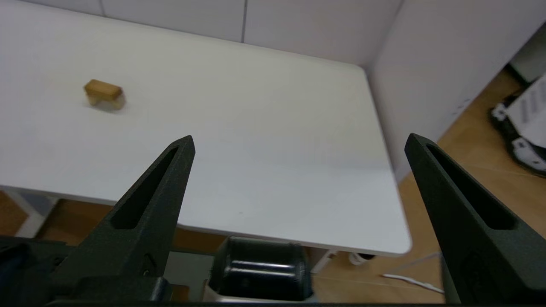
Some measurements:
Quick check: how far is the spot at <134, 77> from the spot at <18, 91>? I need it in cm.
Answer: About 22 centimetres, straight-line.
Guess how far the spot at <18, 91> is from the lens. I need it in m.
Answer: Close to 0.57 metres.
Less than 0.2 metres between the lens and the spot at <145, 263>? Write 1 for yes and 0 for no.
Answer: 1
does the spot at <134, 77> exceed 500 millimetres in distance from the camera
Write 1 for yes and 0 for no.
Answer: 1
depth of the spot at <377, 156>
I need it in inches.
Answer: Close to 24 inches.
